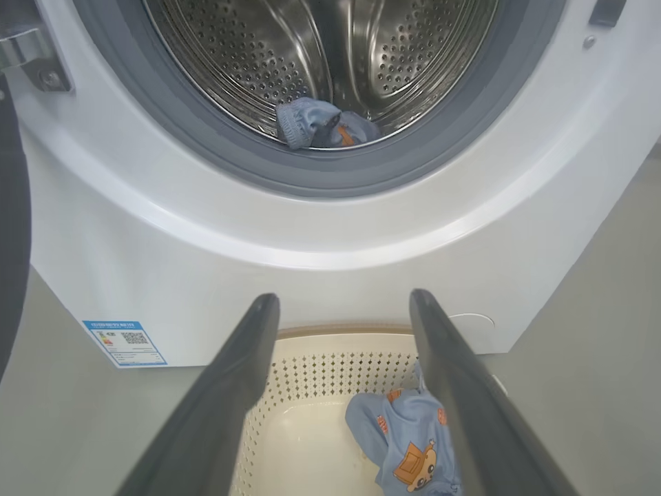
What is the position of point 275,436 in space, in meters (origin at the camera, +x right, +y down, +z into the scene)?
(-0.074, 0.254, 0.445)

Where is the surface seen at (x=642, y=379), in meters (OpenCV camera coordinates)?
(0.512, 0.215, 0.494)

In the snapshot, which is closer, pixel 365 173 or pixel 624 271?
pixel 365 173

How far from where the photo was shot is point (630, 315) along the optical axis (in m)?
0.596

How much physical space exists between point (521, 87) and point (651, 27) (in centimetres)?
9.4

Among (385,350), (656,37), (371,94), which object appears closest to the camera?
(656,37)

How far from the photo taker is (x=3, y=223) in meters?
0.217

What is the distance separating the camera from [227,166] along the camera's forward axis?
30.2cm

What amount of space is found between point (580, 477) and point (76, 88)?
26.30 inches

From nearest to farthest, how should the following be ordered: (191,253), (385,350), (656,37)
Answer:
(656,37) < (191,253) < (385,350)

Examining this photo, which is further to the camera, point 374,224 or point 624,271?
point 624,271

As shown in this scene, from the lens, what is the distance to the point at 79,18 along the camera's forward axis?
232 mm

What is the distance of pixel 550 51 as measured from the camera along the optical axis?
0.820 ft

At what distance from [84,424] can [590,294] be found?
0.895 metres

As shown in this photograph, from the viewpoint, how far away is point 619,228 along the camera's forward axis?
0.816 meters

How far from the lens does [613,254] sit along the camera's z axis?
0.735m

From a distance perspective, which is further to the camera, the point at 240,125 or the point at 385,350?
the point at 385,350

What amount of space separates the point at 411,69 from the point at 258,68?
0.266 metres

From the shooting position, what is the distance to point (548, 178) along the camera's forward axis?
30.1 cm

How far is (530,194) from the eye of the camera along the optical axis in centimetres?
31.1

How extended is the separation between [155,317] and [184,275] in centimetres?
9.0

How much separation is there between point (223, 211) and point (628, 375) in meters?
0.664

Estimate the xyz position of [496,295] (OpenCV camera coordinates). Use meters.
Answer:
(0.210, 0.061, 0.410)
